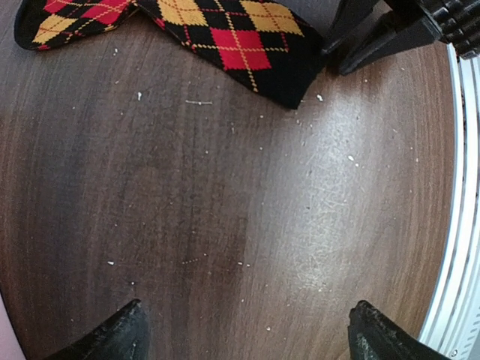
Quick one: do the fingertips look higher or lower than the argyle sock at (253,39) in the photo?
In the photo, the fingertips appear lower than the argyle sock at (253,39).
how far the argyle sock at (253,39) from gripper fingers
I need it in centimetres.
About 17.7 centimetres straight-line.
